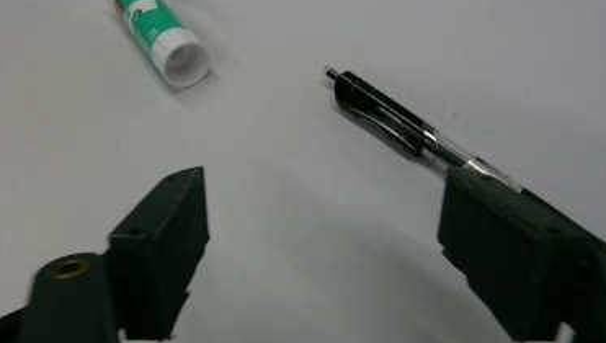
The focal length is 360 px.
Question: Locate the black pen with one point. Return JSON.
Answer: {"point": [402, 123]}

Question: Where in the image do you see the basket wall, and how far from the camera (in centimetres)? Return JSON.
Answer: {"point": null, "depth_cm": null}

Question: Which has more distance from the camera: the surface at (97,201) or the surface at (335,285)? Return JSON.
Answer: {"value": "surface at (97,201)"}

